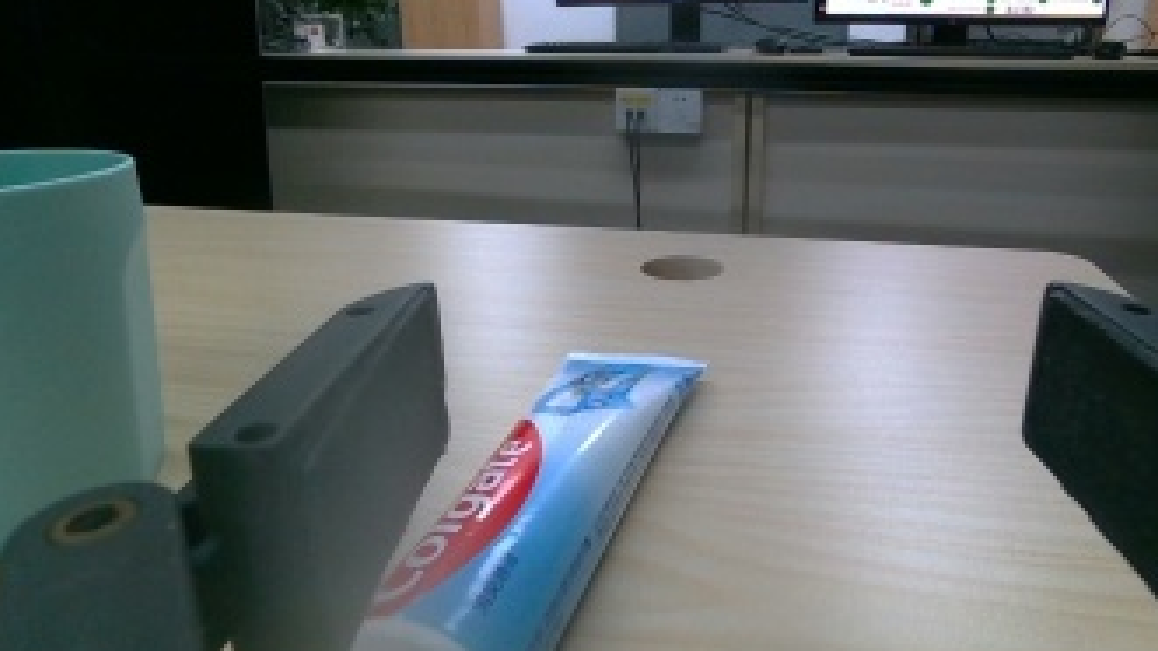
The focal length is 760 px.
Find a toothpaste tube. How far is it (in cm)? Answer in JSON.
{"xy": [484, 586], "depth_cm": 14.8}
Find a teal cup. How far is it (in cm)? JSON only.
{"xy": [47, 372], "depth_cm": 19.7}
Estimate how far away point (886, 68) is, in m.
1.08
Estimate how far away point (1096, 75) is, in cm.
104.7
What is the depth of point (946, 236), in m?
1.51
